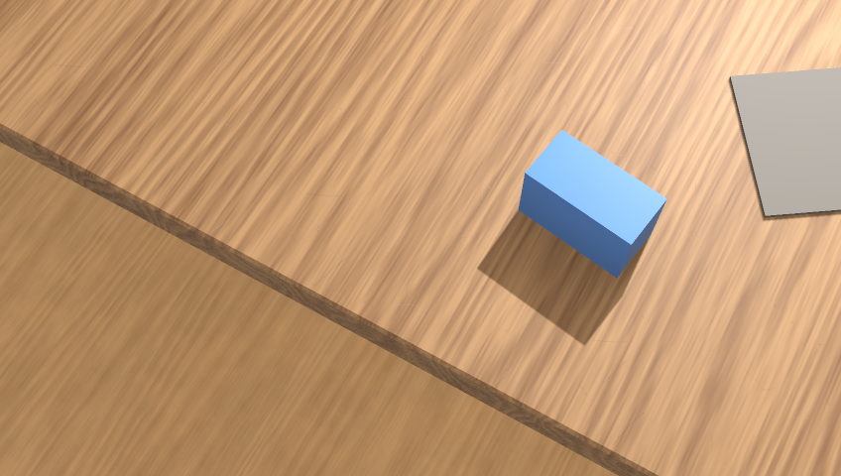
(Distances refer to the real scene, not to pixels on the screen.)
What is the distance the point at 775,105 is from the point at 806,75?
2.9cm

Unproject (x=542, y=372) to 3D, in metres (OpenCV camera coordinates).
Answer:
(0.063, 0.069, 0.538)

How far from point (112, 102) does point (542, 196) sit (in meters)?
0.255

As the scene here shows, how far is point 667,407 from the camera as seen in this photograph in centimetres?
53.0

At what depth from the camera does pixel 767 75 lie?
60.9 centimetres

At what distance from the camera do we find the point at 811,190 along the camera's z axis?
1.896 feet

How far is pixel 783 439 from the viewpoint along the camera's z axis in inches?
20.58

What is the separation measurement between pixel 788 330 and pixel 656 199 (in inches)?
3.95

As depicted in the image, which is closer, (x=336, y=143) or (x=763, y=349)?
(x=763, y=349)

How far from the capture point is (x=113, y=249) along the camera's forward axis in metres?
1.245

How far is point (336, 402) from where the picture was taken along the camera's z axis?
45.92 inches

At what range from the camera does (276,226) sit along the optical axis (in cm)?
57.3

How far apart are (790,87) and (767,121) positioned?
28 millimetres

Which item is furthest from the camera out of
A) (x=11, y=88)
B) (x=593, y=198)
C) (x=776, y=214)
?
(x=11, y=88)

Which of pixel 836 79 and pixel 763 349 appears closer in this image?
pixel 763 349

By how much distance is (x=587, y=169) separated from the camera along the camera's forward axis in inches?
21.20

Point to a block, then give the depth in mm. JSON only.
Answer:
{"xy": [590, 202], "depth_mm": 530}

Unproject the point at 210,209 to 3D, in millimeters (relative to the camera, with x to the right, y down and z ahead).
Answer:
(-115, -16, 578)
